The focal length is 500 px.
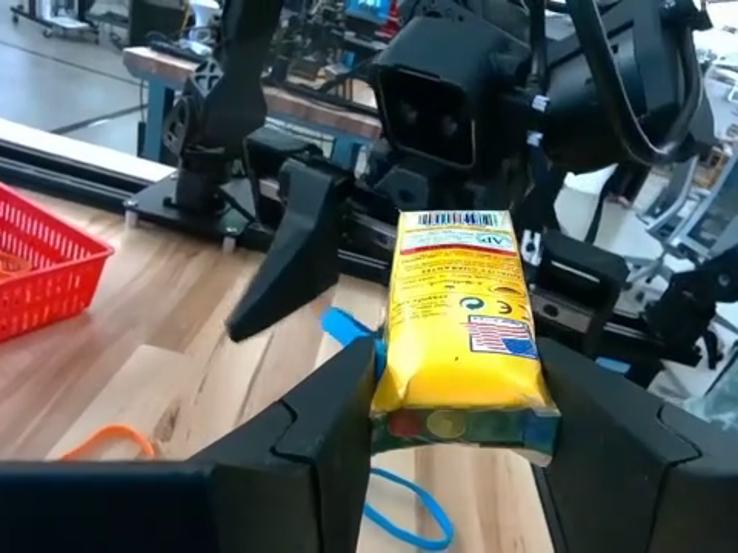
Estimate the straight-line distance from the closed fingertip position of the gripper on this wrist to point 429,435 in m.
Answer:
0.023

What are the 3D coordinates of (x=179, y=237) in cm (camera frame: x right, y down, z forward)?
(-20.9, -4.3, 56.8)

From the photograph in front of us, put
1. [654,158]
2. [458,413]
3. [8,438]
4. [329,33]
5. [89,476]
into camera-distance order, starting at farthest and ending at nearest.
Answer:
[329,33], [8,438], [654,158], [458,413], [89,476]

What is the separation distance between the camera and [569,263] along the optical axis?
0.589 ft

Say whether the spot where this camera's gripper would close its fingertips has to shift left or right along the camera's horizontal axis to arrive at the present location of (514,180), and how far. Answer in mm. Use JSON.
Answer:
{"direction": "right", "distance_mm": 47}

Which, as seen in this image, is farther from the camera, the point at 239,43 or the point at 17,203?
the point at 239,43

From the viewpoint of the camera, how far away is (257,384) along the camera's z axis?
0.388 m

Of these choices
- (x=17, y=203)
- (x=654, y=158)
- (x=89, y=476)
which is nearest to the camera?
(x=89, y=476)

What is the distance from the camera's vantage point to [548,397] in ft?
0.285

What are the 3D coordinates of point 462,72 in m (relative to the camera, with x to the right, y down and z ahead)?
(0.034, -0.074, 0.179)

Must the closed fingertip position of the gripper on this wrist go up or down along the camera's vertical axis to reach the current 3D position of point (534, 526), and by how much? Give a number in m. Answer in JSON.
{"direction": "down", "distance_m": 0.150}

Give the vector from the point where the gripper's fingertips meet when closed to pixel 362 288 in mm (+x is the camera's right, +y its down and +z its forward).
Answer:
(-25, -7, 461)

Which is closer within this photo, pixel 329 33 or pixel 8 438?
pixel 8 438

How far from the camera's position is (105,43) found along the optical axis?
459.3 centimetres

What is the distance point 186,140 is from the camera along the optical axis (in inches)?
20.95

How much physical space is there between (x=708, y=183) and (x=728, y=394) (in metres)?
1.954

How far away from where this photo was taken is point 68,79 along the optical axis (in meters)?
3.801

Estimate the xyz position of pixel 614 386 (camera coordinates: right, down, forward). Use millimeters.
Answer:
(40, 18, 78)

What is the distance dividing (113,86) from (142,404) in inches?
169.80

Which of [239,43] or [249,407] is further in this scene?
[239,43]

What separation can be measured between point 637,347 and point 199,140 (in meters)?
0.564

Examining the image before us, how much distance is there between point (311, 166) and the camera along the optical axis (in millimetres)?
225

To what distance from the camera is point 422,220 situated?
5.02 inches

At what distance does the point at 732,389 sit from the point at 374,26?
238.7 centimetres

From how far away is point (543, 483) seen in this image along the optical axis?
366mm

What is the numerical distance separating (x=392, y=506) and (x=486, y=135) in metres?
0.239

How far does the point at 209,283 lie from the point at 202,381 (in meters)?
0.146
